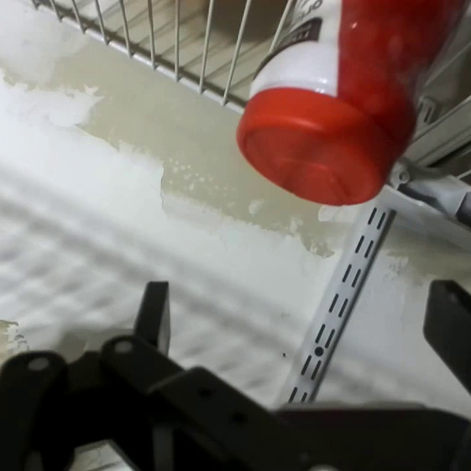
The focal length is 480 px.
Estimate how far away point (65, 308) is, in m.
0.437
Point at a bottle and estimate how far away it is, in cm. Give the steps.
Position in the image: (383, 58)
Endpoints: (272, 51), (416, 112)
Span in the image = sqrt((416 - 272)**2 + (112 - 51)**2) = 156 px
Real span ~ 5.8 cm
Depth = focal length * real span / span in the image = 480 * 5.8 / 156 = 17.8 cm
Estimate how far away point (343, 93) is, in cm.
16.5
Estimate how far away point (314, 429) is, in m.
0.089
